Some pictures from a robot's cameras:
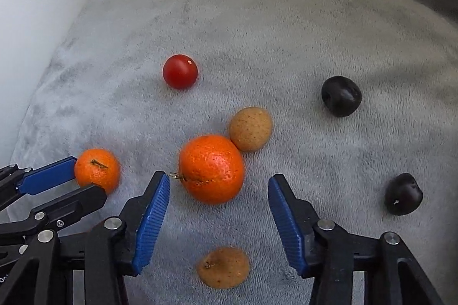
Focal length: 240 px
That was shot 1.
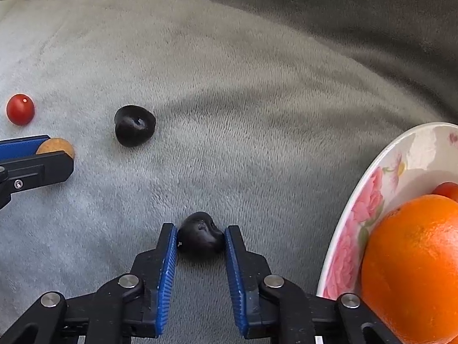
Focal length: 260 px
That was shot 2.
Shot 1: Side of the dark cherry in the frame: right.
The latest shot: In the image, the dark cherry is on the left.
